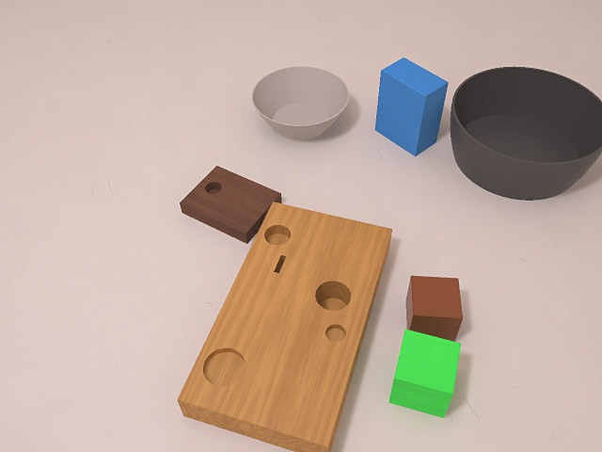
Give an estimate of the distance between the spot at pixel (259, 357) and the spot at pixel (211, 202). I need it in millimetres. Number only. 167
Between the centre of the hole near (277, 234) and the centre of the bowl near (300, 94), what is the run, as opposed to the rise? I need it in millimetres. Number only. 176
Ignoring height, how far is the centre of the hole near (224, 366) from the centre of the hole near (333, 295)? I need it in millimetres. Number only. 96
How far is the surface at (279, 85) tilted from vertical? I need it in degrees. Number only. 30
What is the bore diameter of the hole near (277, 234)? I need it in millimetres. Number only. 22
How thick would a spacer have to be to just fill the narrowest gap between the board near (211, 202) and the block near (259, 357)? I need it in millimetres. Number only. 6
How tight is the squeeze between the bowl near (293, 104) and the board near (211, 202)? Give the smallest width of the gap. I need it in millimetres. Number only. 63
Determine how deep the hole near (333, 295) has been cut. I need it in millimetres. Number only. 23
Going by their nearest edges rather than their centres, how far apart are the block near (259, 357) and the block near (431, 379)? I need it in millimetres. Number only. 29
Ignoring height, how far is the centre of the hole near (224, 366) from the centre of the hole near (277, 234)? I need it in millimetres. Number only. 122
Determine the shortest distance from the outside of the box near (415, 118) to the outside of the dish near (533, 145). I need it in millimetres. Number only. 7
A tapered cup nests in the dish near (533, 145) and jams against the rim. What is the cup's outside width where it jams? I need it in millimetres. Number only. 135
